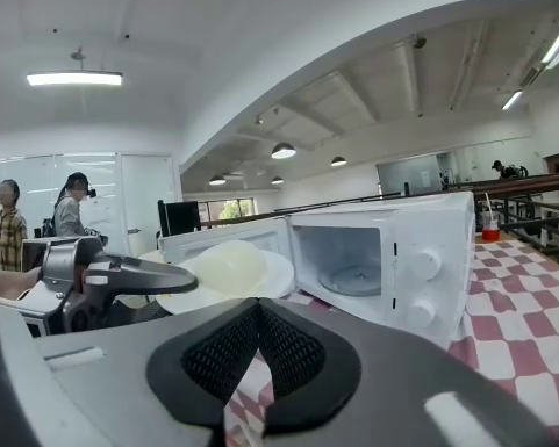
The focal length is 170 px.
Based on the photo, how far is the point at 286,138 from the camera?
4763mm

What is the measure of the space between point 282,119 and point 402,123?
346.6cm

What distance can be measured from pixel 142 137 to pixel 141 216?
56.06 inches

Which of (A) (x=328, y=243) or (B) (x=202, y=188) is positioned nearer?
(A) (x=328, y=243)

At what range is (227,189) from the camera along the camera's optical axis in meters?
5.179

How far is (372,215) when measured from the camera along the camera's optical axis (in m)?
0.312

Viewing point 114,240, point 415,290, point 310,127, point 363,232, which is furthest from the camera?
point 310,127

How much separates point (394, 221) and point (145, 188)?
11.110ft

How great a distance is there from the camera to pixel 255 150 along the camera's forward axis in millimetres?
4908

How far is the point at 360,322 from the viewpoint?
0.082m

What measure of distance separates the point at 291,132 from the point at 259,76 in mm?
3462

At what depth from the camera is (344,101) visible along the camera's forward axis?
373.4 cm

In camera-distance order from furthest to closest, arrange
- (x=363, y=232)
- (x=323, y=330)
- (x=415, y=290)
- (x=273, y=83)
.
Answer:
(x=273, y=83) → (x=363, y=232) → (x=415, y=290) → (x=323, y=330)

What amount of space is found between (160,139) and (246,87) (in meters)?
2.076

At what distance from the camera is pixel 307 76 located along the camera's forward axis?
1.264 metres

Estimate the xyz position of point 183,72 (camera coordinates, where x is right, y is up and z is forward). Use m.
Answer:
(-1.548, 2.496, 2.033)

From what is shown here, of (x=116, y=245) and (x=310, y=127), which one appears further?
(x=310, y=127)

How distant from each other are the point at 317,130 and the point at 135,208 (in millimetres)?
4949

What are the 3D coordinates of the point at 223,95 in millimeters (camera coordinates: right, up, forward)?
(-695, 1655, 1859)

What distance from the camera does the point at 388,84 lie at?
306.2 centimetres

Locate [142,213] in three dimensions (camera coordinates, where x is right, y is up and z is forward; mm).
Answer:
(-2317, 140, 2465)

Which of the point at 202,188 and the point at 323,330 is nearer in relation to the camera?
the point at 323,330

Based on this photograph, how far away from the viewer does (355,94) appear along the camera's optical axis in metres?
3.467
